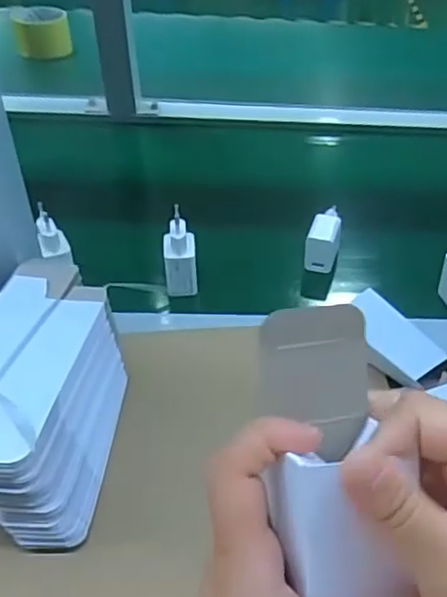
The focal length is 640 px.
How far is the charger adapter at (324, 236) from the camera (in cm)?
65.0
